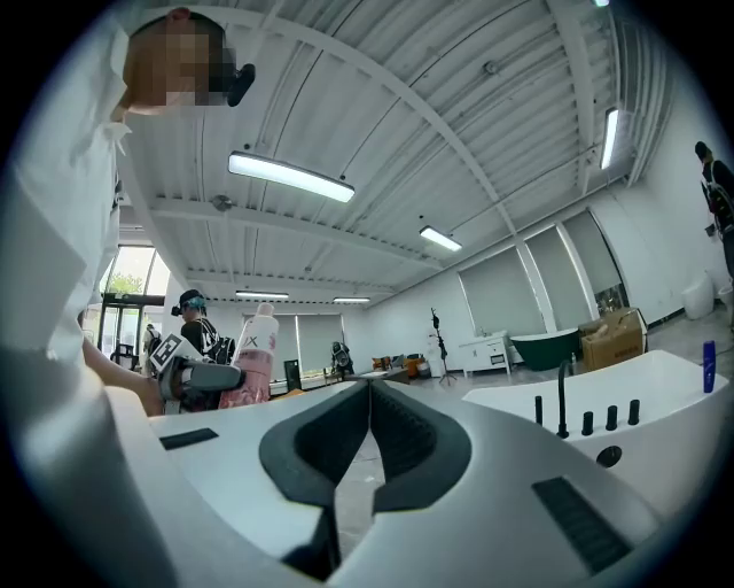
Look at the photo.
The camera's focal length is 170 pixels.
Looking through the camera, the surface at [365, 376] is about 2.26 m away.
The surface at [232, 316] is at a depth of 4.65 m.
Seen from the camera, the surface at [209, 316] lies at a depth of 4.27 m.
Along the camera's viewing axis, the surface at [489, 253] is 3.76 m out.
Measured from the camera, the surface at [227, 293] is 4.17 m away.
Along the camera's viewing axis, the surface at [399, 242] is 3.38 m out.
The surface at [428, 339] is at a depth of 4.71 m.
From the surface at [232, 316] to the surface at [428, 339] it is 6.05 m.
